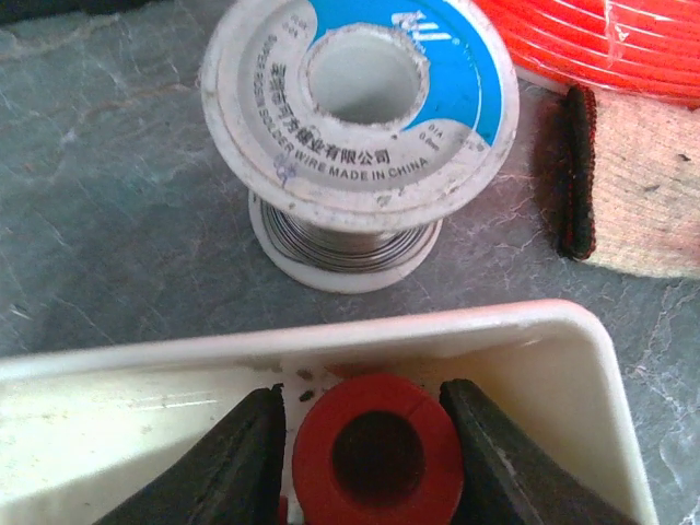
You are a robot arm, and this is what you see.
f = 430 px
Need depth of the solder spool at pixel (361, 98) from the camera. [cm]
It's about 8.6 cm away.
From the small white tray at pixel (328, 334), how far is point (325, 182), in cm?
Looks like 3.0 cm.
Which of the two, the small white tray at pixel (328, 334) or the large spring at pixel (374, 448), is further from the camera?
Probably the large spring.
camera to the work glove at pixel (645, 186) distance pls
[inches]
Somewhere near 5.5 in.
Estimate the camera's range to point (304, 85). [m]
Depth: 0.084 m.
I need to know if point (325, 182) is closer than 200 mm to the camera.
yes
